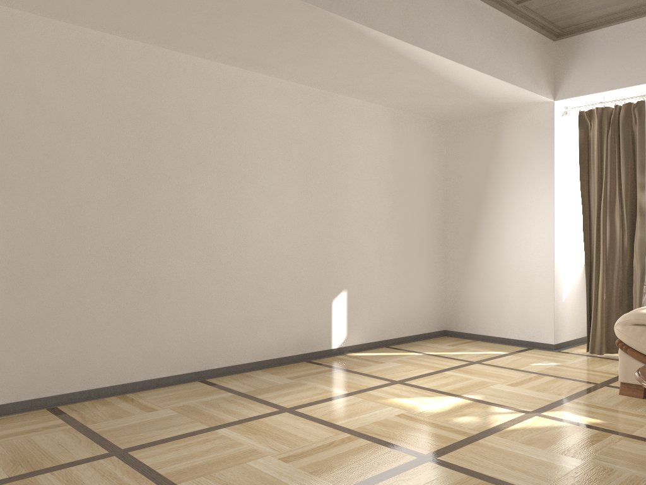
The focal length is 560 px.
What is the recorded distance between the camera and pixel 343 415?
3151mm

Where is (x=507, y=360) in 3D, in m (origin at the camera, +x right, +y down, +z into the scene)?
(1.55, 0.99, 4.70)

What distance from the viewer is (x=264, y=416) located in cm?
313

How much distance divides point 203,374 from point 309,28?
2.46m

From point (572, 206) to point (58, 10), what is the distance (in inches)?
182

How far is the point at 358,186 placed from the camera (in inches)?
201

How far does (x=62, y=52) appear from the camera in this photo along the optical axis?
11.1ft

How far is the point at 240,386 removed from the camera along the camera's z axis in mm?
3795

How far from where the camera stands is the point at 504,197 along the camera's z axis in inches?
218

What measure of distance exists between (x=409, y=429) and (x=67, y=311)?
83.7 inches

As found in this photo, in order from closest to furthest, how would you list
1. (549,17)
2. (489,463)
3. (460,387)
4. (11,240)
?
1. (489,463)
2. (11,240)
3. (460,387)
4. (549,17)

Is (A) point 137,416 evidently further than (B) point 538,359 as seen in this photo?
No

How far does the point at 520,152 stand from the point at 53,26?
410 cm

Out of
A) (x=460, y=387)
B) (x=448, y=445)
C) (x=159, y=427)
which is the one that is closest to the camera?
(x=448, y=445)

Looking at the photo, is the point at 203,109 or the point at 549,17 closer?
the point at 203,109

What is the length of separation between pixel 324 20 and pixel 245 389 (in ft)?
7.84

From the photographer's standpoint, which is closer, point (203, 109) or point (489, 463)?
point (489, 463)

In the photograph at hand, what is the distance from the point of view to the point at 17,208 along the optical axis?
320cm

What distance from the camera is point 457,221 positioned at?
19.4ft

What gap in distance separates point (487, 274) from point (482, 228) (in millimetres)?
472

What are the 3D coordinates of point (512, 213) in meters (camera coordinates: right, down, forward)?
(1.85, -0.28, 5.46)

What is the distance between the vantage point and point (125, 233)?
11.9 feet

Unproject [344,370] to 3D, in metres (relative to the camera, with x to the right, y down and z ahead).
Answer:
(0.16, 0.98, 4.31)
